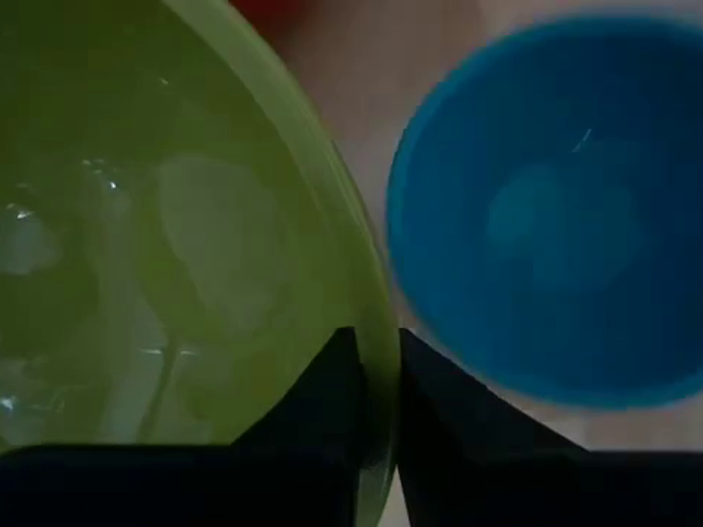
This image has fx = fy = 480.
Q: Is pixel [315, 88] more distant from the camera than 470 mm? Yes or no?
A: No
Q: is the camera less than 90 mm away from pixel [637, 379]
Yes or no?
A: No
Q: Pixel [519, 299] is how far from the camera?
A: Roughly 237 mm
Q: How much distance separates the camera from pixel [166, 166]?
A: Roughly 135 mm
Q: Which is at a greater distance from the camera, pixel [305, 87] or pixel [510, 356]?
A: Pixel [305, 87]
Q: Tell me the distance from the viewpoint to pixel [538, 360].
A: Roughly 206 mm
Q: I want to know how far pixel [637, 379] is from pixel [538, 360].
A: Roughly 36 mm
